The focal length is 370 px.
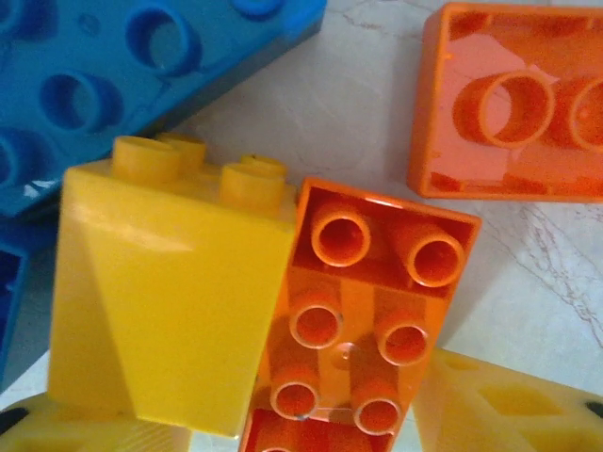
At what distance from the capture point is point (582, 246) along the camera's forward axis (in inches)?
3.33

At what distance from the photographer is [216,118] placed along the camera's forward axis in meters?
0.076

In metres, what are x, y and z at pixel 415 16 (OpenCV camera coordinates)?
(0.023, -0.041, 0.071)

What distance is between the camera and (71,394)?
61 millimetres

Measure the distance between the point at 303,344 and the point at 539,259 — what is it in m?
0.060

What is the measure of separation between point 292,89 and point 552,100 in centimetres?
4.7

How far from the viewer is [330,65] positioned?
0.073m

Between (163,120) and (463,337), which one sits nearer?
(163,120)

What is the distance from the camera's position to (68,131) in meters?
0.061

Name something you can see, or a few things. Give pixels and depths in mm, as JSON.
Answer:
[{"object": "sloped yellow brick", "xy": [171, 283], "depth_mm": 55}, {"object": "orange brick", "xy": [363, 321], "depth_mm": 72}]

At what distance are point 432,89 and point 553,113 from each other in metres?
0.024

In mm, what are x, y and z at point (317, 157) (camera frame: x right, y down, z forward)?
(4, -15, 79)

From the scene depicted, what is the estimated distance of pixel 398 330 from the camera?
73 mm

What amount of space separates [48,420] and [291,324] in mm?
43

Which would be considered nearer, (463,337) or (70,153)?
(70,153)

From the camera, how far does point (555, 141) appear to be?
0.071 m

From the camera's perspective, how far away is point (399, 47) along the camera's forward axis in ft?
0.238
